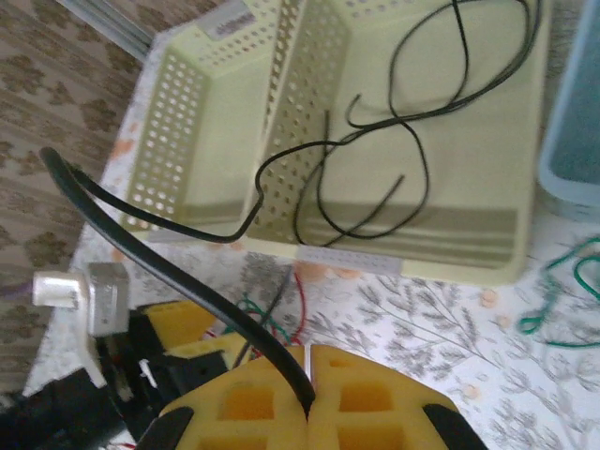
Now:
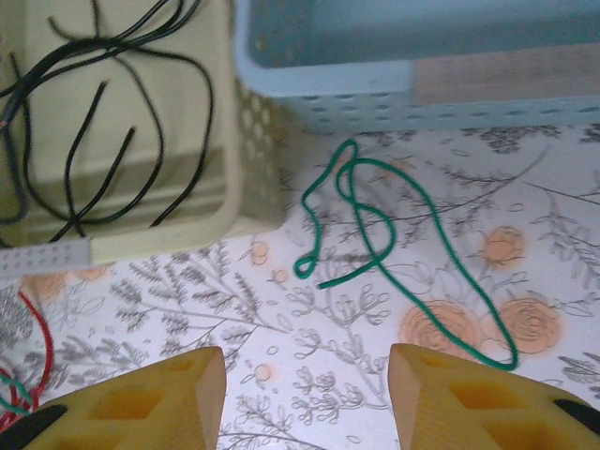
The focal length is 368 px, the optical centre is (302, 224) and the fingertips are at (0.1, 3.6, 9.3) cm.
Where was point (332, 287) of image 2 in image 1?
[551, 345]
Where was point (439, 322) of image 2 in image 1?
out of view
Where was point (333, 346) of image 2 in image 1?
[540, 393]
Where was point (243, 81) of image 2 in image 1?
[542, 183]
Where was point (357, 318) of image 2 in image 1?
[570, 378]
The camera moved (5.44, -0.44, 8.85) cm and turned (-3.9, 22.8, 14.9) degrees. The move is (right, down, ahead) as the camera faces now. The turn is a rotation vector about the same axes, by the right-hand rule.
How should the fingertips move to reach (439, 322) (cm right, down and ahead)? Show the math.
Match in image 1: out of view, so can't triangulate
Depth ≈ 18.4 cm
Right of the camera = (x − centre x) × depth ÷ focal length = (439 − 302) × 18.4 ÷ 368 = 6.8 cm
Down from the camera = (y − centre y) × depth ÷ focal length = (322 − 224) × 18.4 ÷ 368 = 4.9 cm
Offset = (right, down, depth) − fingertips = (6.8, 4.9, 18.4) − (0.1, 3.6, 9.3) = (6.7, 1.3, 9.1) cm
Is that point where the fingertips would close? no
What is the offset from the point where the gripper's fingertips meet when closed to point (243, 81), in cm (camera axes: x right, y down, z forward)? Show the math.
Match in image 1: (542, 183)
Lens distortion: small
Corrected for the turn = (542, 183) rotated by (3.9, -22.8, -14.9) degrees = (354, 130)
Shift in x = 354 − 243 = 111 px
Pixels from centre = 354 − 302 = 52 px
Depth = (focal length × move right − pixels from centre × move ahead) ÷ shift = (368 × 5.44 − 52 × 8.85) ÷ 111 = (2001.92 − 460.2) ÷ 111 = 1541.72 ÷ 111 = 13.9 cm
Right of the camera = (x − centre x) × depth ÷ focal length = (243 − 302) × 13.9 ÷ 368 = -2.2 cm
Down from the camera = (y − centre y) × depth ÷ focal length = (81 − 224) × 13.9 ÷ 368 = -5.4 cm
Offset = (right, down, depth) − fingertips = (-2.2, -5.4, 13.9) − (0.1, 3.6, 9.3) = (-2.3, -9.0, 4.6) cm
Is that point where the fingertips would close? no
